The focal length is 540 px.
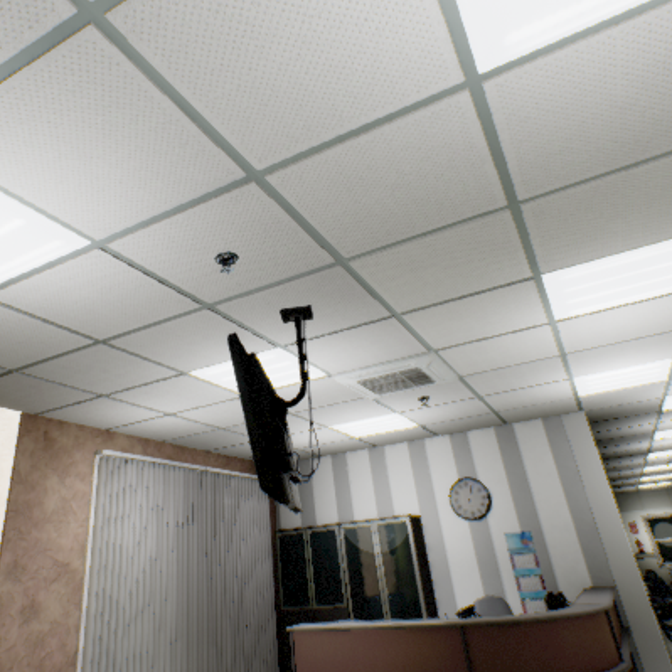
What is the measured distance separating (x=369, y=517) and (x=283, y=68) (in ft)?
26.3

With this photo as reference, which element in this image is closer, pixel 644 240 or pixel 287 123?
pixel 287 123

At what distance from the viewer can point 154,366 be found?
15.0ft

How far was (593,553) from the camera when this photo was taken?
7675mm

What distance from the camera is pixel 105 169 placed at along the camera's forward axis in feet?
7.25

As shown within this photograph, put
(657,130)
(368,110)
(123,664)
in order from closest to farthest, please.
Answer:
(368,110) → (657,130) → (123,664)

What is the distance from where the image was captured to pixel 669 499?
2299 cm

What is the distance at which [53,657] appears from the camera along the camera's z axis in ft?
17.2

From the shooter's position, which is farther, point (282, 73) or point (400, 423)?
point (400, 423)

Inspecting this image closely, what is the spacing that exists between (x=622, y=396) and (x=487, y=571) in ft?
9.75

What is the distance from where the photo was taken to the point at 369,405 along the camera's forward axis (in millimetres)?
6580

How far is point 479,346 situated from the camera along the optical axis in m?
5.03

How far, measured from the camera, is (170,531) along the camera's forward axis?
690 cm

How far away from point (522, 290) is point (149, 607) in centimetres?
540

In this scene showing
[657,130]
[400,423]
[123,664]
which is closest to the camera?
[657,130]

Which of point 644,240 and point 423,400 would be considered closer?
point 644,240

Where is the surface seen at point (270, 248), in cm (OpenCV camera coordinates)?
(-38, -51, 301)

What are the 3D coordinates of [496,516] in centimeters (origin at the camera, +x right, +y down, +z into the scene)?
(217, 245, 823)

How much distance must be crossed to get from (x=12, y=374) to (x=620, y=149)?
15.1 feet

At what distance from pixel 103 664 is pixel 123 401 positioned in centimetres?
259

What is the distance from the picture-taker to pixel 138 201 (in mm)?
2450

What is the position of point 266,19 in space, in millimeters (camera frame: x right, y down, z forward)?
(-230, -1053, 1658)

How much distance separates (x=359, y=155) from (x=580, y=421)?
6846mm
